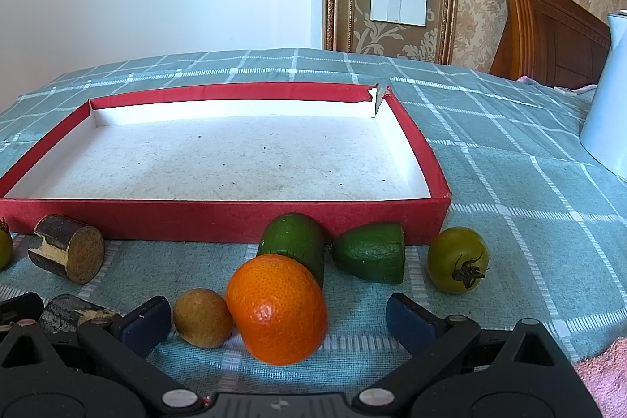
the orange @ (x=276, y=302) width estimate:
3.4 cm
